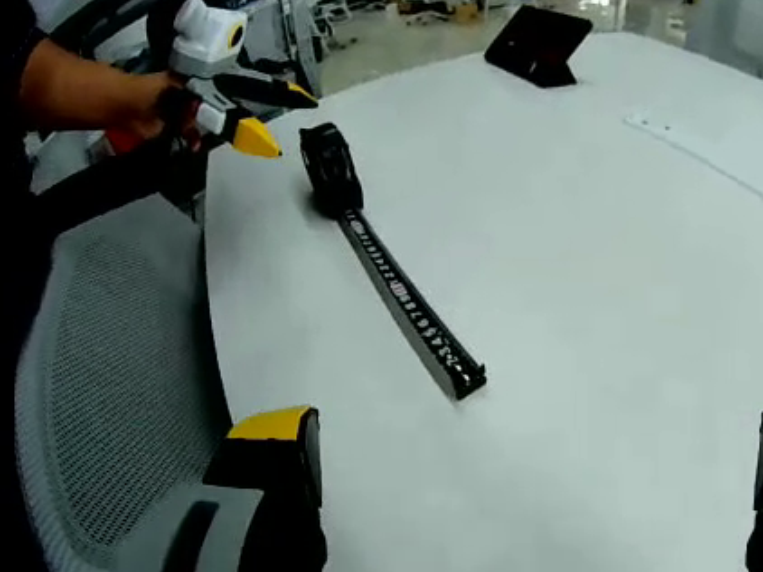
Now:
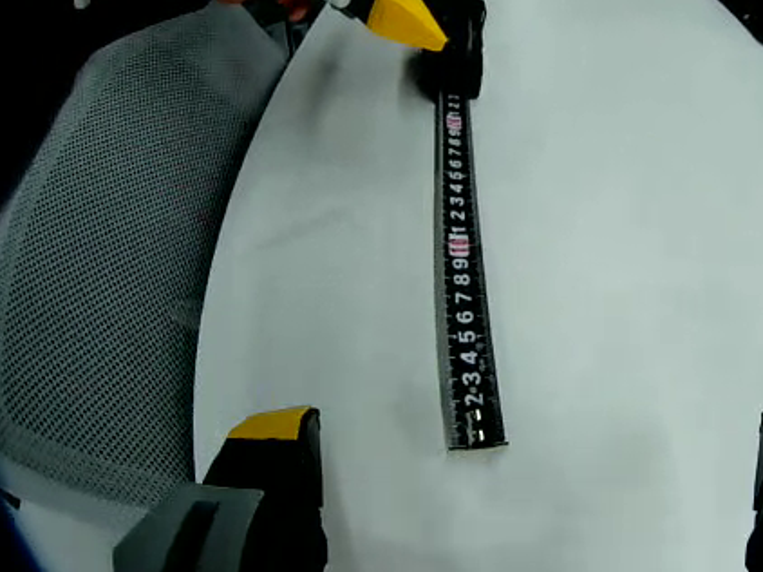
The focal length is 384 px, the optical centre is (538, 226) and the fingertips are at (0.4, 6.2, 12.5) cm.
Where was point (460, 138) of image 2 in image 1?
[366, 234]
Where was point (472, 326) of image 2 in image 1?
[454, 354]
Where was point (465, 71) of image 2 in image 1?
[350, 192]
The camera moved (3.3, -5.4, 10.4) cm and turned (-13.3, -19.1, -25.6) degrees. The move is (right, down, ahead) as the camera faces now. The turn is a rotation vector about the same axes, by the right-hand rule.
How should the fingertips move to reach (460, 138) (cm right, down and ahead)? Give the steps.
In image 1: (366, 234)
Lens distortion: too large to triangulate
Depth by eye ≈ 24.5 cm
Right of the camera ≈ -5.2 cm
Down from the camera ≈ -5.8 cm
Offset = (right, down, depth) − fingertips = (-5.2, -5.8, 24.5) − (0.4, 6.2, 12.5) = (-5.6, -12.0, 12.0) cm
Between the fingers? no
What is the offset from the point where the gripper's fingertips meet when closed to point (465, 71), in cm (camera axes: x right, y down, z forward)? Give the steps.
In image 1: (350, 192)
Lens distortion: too large to triangulate
Depth by eye ≈ 26.0 cm
Right of the camera ≈ -5.3 cm
Down from the camera ≈ -11.3 cm
Offset = (right, down, depth) − fingertips = (-5.3, -11.3, 26.0) − (0.4, 6.2, 12.5) = (-5.7, -17.5, 13.5) cm
Between the fingers? no
